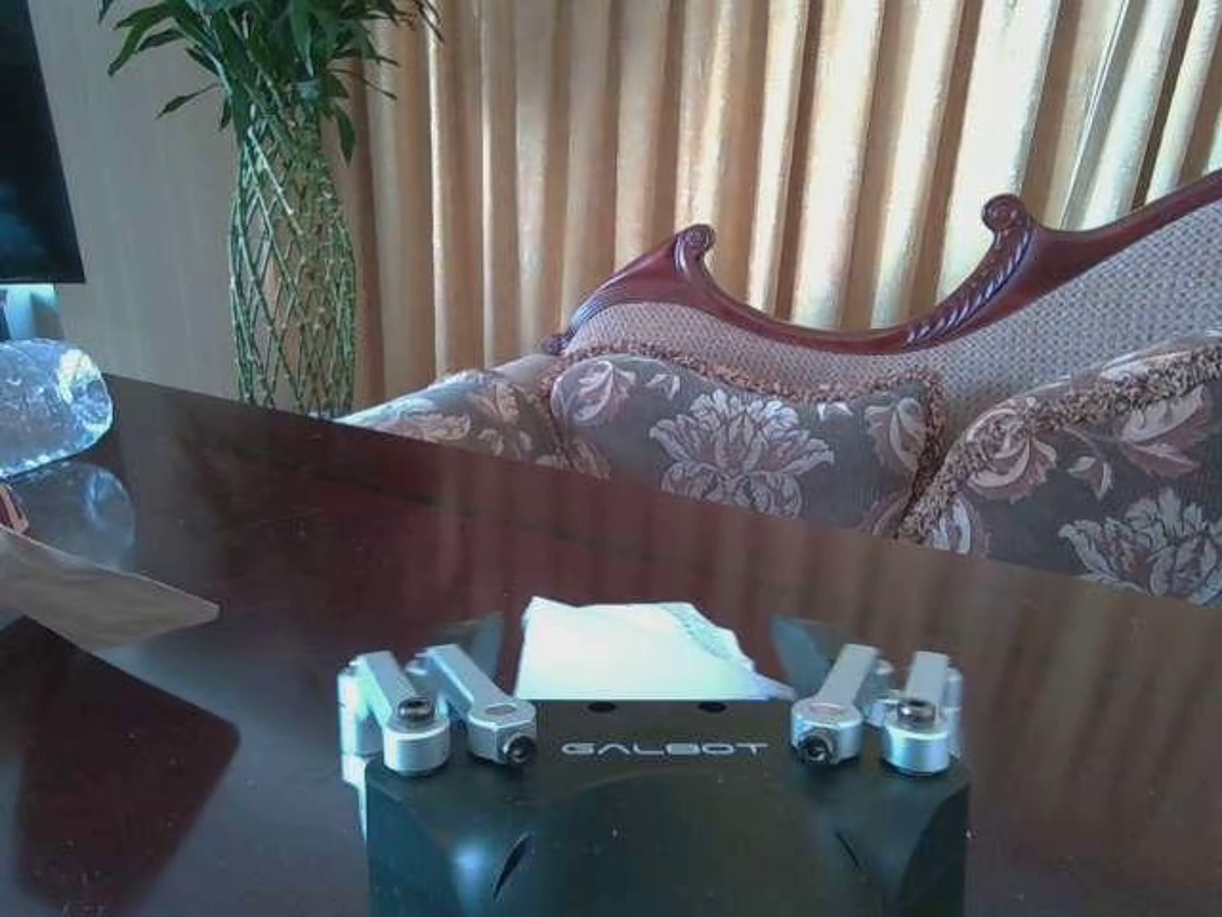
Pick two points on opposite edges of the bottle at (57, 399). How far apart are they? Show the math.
Real size ≈ 6.6 cm
Edges: (57, 341), (57, 463)
Apparent size = 463 - 341 = 122 px
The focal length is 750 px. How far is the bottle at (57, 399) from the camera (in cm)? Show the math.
Depth = focal length · real size / apparent size = 750 · 6.6 / 122 = 40.6 cm
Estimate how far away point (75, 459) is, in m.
0.406
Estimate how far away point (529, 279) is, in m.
2.341
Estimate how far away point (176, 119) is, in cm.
230.4
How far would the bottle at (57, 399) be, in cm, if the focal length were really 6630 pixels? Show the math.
Depth = focal length · real size / apparent size = 6630 · 6.6 / 122 = 358.7 cm
